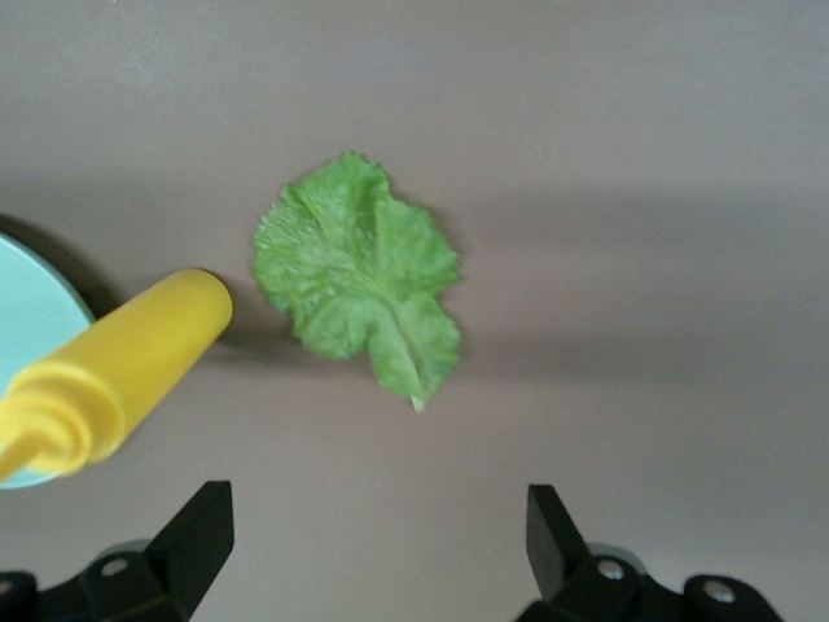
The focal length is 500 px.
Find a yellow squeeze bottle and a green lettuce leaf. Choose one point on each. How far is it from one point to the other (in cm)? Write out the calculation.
Yellow squeeze bottle: pixel (70, 407), depth ≈ 18.5 cm
Green lettuce leaf: pixel (352, 259), depth ≈ 30.4 cm
Offset across the image ≈ 11.3 cm
Depth offset = 30.4 - 18.5 = 11.9 cm
Straight-line distance = sqrt(offset across the image^2 + depth offset^2) = sqrt(11.3^2 + 11.9^2) = 16.4 cm
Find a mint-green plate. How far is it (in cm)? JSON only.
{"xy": [44, 311], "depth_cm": 32.3}
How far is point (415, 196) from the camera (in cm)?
30.1
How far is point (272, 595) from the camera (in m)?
0.422
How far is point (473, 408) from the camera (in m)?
0.353
